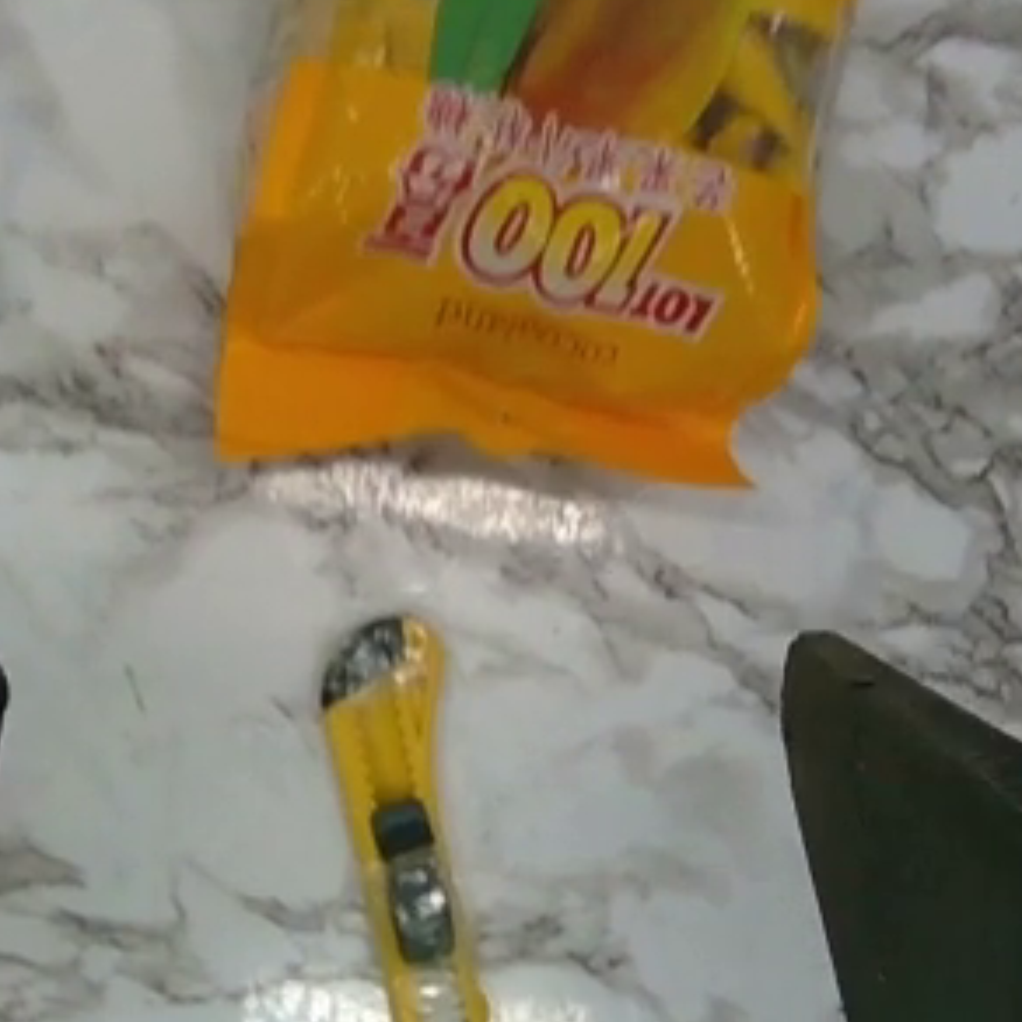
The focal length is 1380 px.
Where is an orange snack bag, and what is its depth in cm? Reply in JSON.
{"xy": [526, 239], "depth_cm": 29.1}
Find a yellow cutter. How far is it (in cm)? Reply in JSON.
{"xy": [379, 684], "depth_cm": 34.8}
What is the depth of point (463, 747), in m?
0.36
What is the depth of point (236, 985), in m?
0.35
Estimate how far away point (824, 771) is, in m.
0.13
